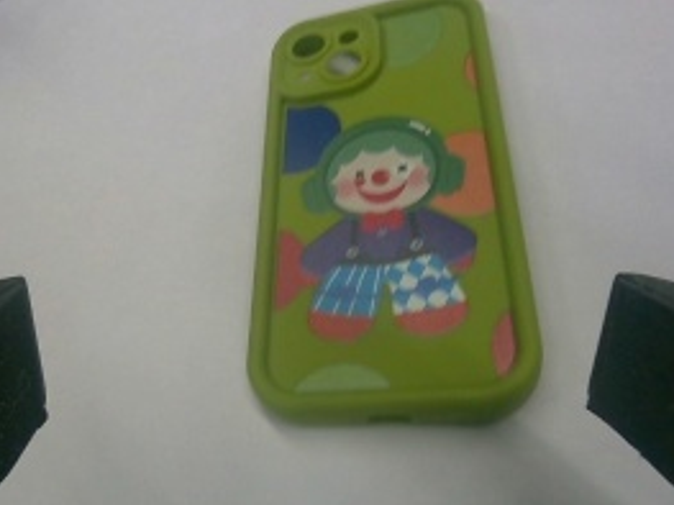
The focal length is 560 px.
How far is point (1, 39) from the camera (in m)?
0.298
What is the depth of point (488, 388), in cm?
13.2
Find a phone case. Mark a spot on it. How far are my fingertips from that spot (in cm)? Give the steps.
Where the fingertips would meet: at (320, 337), depth ≈ 11.2 cm
Phone case: at (395, 337), depth ≈ 14.6 cm
Ahead = object depth - fingertip depth = 14.6 - 11.2 = 3.4 cm
Right of the fingertips ≈ 2.3 cm
Down from the fingertips ≈ 0.2 cm
Straight-line distance = √(ahead² + right² + down²) = √(3.4² + 2.3² + 0.2²) = 4.1 cm
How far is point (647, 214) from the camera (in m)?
0.150
